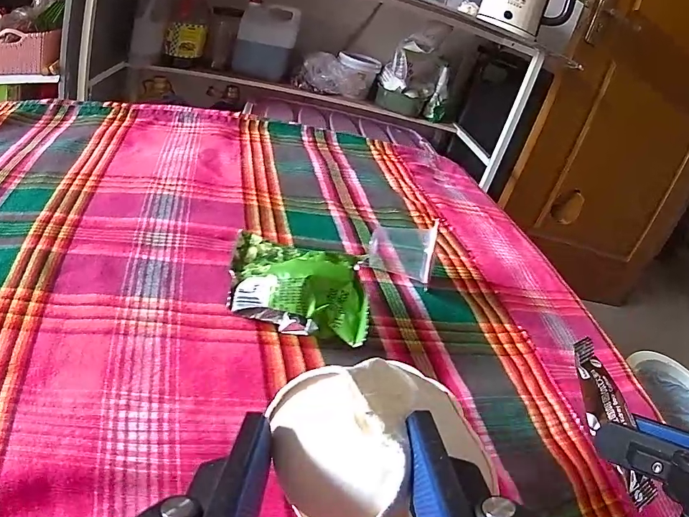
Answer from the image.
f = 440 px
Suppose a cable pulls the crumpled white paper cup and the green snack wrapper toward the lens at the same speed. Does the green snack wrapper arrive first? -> no
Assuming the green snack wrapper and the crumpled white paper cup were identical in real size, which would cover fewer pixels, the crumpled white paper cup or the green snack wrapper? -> the green snack wrapper
